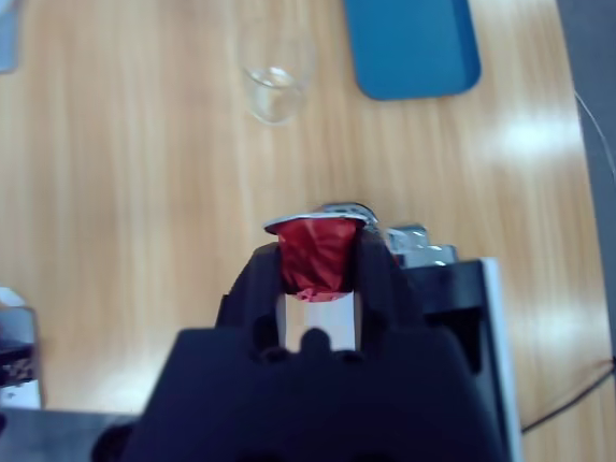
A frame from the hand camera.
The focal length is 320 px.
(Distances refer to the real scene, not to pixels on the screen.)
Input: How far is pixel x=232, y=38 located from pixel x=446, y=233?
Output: 35.2 cm
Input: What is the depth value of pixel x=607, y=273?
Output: 129.0 cm
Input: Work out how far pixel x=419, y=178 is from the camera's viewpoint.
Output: 40.6 cm
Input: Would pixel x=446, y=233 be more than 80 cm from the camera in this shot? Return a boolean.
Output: False
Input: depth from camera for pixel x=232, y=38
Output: 39.7 cm
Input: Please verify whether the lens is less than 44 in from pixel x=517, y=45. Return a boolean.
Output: True
